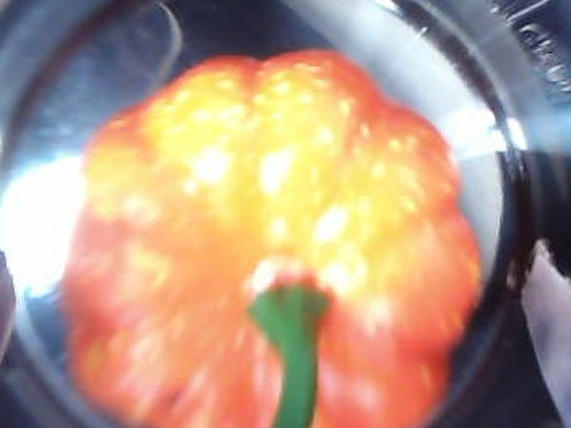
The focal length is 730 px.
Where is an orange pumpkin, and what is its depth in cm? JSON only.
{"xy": [261, 175], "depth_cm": 11.7}
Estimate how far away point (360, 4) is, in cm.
19.3
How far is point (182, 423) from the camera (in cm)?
11.9
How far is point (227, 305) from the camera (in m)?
0.116
